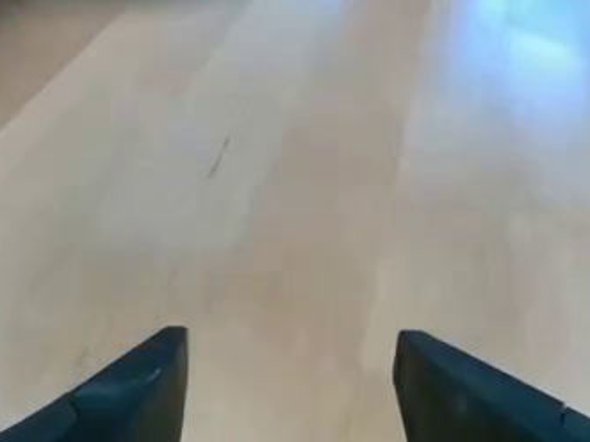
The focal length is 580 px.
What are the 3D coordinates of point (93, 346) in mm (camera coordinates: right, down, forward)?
(-55, 34, 150)

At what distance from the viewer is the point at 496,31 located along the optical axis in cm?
35.4

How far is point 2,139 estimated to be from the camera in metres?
0.192

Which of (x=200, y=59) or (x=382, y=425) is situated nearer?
(x=382, y=425)

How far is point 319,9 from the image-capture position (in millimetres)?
318

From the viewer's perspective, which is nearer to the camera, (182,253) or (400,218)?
(182,253)

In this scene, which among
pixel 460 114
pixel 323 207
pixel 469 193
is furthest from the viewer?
pixel 460 114

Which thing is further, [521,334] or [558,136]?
[558,136]

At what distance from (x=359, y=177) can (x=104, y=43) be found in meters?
0.124

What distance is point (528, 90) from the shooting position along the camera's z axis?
0.314m

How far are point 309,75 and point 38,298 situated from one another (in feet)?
0.542

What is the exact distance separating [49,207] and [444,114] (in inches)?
7.17

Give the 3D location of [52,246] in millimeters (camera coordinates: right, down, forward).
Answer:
(-74, 8, 168)

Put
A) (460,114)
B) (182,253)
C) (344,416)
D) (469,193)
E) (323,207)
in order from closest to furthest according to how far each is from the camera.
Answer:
(344,416) → (182,253) → (323,207) → (469,193) → (460,114)

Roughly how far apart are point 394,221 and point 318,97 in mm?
74

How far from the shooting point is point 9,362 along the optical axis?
14.0 cm

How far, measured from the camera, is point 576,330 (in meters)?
0.203

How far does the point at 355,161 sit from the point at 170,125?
0.074m

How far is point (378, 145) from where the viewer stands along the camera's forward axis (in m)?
0.247

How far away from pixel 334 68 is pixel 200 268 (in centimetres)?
14.2

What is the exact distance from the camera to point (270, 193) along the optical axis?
21.0cm

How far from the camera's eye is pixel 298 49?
11.21 inches

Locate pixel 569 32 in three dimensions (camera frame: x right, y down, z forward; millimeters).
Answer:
(165, -114, 378)
